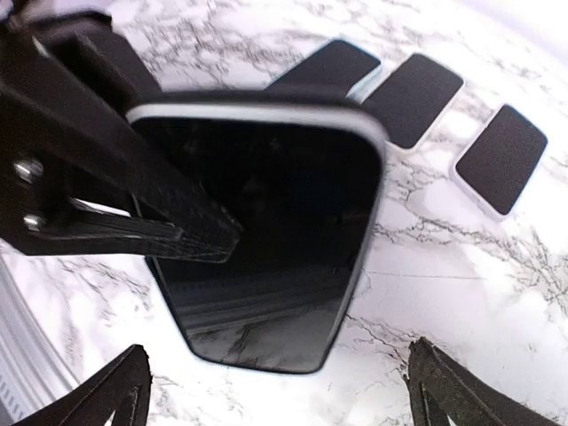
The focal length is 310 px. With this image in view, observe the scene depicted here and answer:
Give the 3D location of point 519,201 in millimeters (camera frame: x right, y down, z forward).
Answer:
(242, -9, 239)

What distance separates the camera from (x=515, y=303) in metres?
0.204

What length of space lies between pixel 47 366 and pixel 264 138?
32.8cm

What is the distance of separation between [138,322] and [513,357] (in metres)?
0.328

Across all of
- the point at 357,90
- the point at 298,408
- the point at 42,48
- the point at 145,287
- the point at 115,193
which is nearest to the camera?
the point at 42,48

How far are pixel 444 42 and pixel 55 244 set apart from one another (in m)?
0.463

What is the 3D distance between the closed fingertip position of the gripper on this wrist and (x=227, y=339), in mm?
39

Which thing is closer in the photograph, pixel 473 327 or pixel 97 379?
pixel 97 379

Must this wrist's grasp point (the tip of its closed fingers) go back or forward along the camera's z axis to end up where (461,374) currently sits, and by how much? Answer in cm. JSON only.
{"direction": "back", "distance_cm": 2.7}

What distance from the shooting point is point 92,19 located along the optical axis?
8.9cm

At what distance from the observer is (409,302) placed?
22.0 cm

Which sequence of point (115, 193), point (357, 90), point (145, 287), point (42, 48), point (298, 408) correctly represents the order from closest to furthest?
point (42, 48) < point (115, 193) < point (298, 408) < point (145, 287) < point (357, 90)

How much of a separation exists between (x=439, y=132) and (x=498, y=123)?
0.248 feet

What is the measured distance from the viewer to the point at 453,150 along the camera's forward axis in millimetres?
268

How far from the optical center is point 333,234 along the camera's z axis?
84mm

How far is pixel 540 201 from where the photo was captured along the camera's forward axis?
0.773 feet

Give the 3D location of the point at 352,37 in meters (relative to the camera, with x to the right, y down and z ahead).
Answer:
(0.099, -0.225, 0.346)

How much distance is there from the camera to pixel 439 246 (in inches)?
9.21

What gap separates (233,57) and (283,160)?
1.105 ft

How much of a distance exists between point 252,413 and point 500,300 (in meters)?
0.226

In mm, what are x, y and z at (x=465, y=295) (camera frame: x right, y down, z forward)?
(157, 70, 215)

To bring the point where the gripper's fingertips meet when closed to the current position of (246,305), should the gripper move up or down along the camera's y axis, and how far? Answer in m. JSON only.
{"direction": "up", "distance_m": 0.018}

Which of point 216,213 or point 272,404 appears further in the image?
point 272,404

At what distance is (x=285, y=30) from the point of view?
363 mm

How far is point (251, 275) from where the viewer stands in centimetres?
9.6

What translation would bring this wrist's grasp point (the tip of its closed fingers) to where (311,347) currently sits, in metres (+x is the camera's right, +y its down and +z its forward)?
(0.014, 0.007, 0.029)
